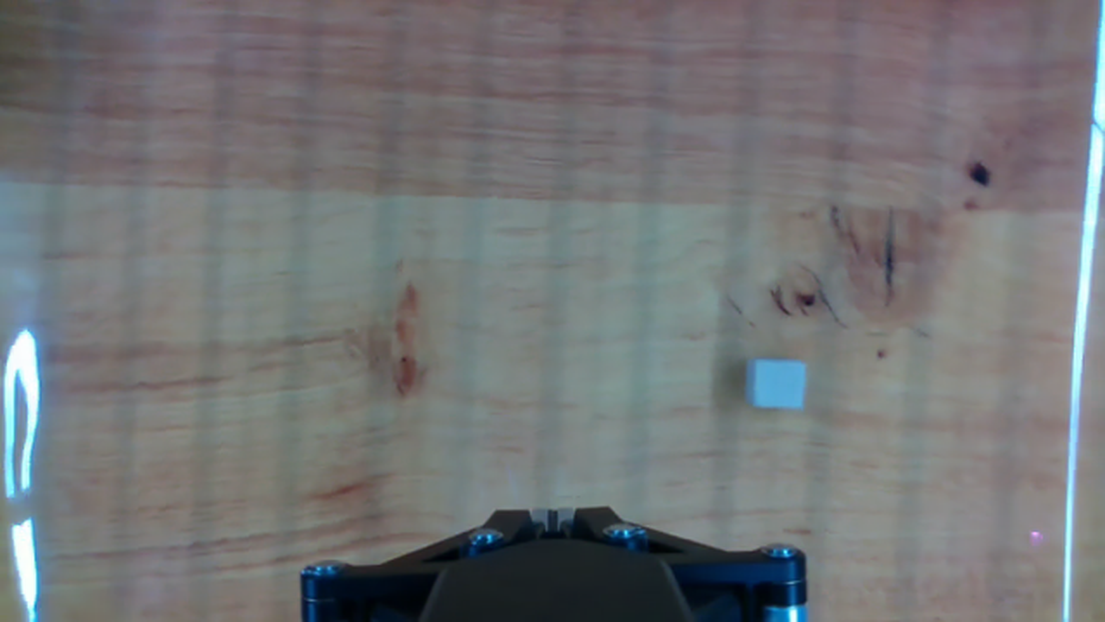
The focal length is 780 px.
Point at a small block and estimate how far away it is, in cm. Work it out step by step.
Pixel: (772, 382)
Endpoints: (746, 384), (805, 384)
Apparent size = 805 − 746 = 59 px
True size ≈ 2.4 cm
Distance = focal length × true size / apparent size = 780 × 2.4 / 59 = 31.7 cm
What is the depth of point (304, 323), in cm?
36.4
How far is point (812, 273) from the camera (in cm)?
34.7
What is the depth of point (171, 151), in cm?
36.8
